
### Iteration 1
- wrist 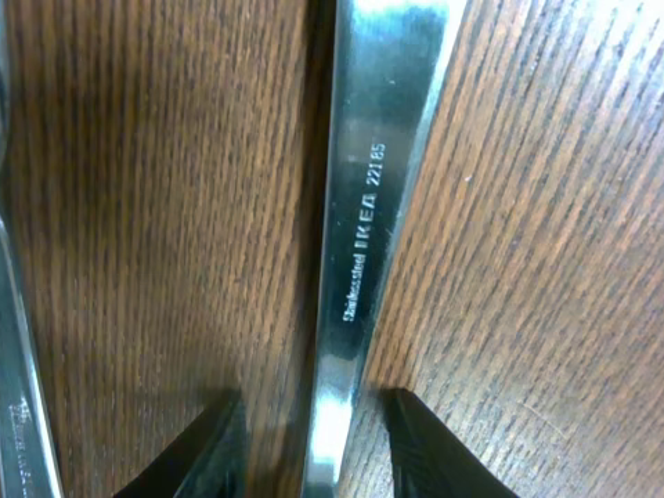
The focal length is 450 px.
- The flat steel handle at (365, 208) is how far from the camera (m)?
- Approximately 0.073 m
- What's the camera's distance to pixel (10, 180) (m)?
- Approximately 0.074 m
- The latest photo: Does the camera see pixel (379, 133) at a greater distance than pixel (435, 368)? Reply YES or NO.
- NO

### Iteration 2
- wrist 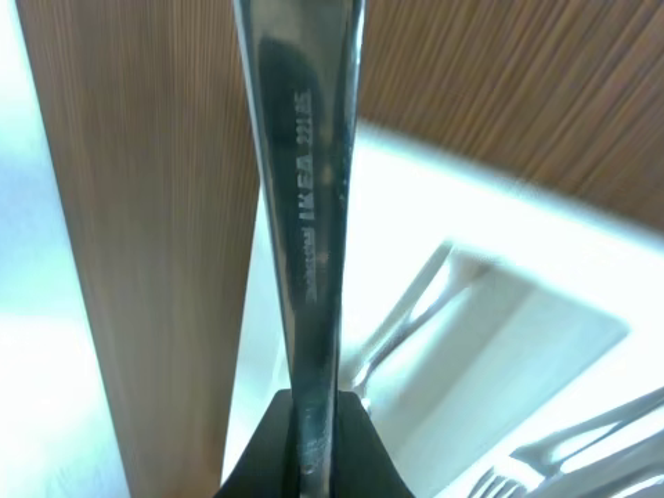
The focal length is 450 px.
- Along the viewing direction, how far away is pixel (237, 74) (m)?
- Approximately 0.179 m
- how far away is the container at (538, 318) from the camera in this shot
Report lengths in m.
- Approximately 0.195 m
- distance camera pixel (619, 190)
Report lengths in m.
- Approximately 0.153 m
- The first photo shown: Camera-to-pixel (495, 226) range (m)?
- Approximately 0.080 m
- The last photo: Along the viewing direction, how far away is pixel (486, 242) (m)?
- Approximately 0.183 m
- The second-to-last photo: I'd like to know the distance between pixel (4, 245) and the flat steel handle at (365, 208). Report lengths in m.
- Approximately 0.065 m
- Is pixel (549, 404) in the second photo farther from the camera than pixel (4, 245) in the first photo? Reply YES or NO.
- YES
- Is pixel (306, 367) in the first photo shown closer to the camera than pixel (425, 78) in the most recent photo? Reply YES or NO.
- YES
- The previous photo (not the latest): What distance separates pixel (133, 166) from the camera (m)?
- Approximately 0.074 m
